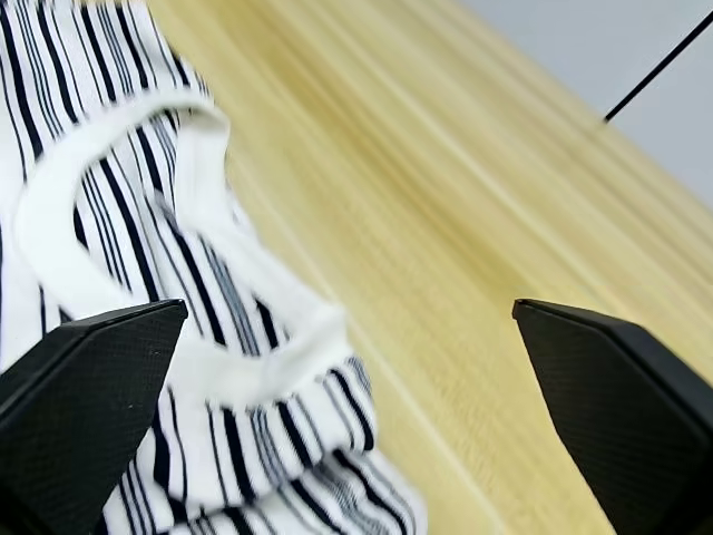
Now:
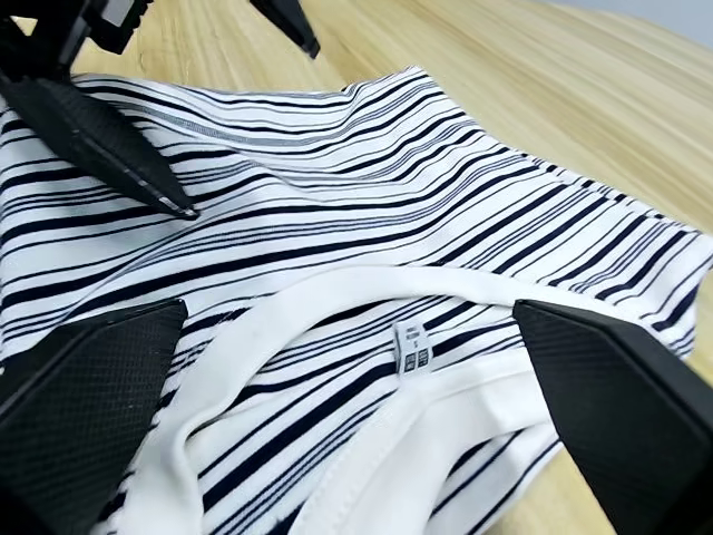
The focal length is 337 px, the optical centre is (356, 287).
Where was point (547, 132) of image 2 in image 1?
[204, 24]
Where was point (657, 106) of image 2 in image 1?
[362, 29]
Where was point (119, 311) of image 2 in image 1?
on the gripper
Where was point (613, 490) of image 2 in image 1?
on the gripper
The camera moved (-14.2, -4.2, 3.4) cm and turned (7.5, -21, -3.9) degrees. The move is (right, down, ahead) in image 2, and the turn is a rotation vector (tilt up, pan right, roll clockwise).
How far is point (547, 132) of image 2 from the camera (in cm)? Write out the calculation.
Same point in image 1: (204, 24)
Lens distortion: small
With the camera's turn undone = (204, 24) rotated by (-7.5, 21, 3.9) degrees = (357, 101)
Shift in x = 357 - 547 = -190 px
Pixels from centre = 357 - 356 = 1 px
Depth = (focal length * move right - pixels from centre * move ahead) / shift = (337 * (-14.2) - 1 * 3.4) / (-190) = (-4785.4 - 3.4) / (-190) = -4788.8 / (-190) = 25.2 cm
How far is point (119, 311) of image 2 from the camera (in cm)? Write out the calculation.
Same point in image 1: it moves with the camera, so can't triangulate
Estimated depth ~ 7.8 cm
